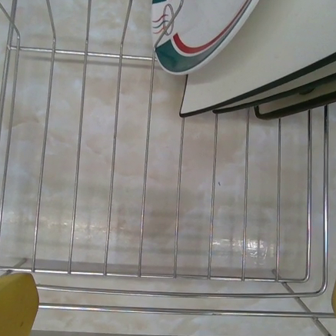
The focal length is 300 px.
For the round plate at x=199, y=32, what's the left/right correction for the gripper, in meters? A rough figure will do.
It comes to 0.01 meters to the right.
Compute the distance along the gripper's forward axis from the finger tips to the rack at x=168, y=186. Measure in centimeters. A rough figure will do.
Roughly 19 centimeters.
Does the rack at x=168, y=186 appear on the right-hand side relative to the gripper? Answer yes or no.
no
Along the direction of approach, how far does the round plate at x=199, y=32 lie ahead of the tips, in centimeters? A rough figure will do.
Around 18 centimeters to go.
